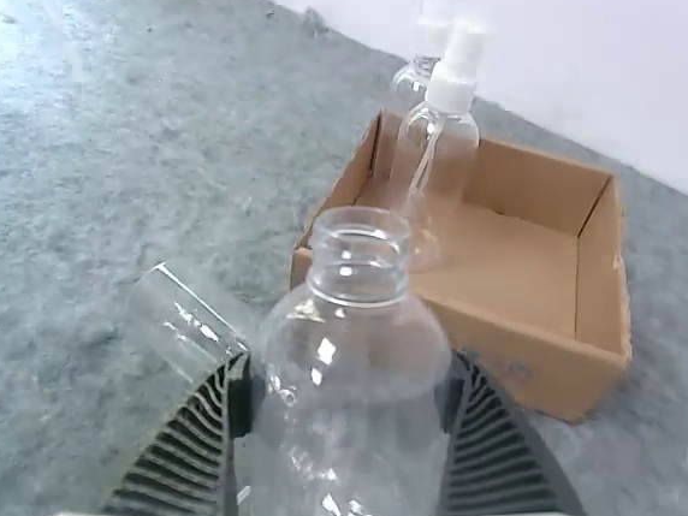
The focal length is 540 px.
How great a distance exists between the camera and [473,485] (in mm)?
86

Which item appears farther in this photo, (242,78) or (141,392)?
(242,78)

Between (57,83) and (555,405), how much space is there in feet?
1.24

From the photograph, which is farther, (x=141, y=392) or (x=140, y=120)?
(x=140, y=120)

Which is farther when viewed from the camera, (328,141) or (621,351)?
(328,141)

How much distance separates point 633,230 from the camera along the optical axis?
33.3 centimetres

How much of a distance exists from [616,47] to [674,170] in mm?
97

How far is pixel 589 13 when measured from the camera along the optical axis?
1.274 feet

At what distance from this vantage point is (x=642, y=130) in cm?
40.2

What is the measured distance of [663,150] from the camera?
39.6 cm

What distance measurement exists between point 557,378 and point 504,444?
0.15 meters

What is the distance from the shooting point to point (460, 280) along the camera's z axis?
0.30 meters

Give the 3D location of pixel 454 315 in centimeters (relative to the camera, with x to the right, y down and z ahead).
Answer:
(4.5, 2.3, 22.1)

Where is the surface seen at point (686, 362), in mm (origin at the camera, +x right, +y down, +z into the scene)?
(170, 52, 273)

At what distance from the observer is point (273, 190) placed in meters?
0.34

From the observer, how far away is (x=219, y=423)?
0.10 metres

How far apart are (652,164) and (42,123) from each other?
0.43 meters
